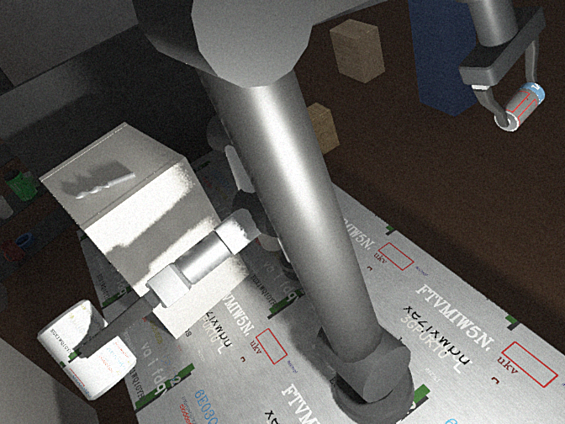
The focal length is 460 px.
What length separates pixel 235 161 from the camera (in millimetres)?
661

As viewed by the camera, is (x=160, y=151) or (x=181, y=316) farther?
(x=181, y=316)

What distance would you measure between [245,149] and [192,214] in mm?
470

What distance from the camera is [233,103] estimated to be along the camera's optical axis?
32.8 centimetres

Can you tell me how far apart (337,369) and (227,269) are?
36.4 cm

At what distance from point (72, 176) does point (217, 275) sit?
0.322 m

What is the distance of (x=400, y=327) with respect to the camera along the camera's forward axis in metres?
0.769

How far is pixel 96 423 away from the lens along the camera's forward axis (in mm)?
1573

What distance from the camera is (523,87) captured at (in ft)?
1.971

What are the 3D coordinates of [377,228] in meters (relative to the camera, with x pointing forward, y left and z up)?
(0.944, -0.194, -0.034)

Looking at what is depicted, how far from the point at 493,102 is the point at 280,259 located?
0.497 meters

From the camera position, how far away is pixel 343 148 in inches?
90.83

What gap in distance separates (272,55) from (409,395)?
1.776 feet

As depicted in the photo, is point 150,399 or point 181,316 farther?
point 181,316

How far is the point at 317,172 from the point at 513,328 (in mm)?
507

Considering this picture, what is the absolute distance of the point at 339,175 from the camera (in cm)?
216.6

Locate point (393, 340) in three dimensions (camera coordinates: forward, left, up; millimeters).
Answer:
(595, -143, -166)

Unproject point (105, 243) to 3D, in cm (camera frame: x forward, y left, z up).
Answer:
(72.1, 27.8, -4.9)

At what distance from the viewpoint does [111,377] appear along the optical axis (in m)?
0.573

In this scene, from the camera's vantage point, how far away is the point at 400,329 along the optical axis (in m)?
0.767
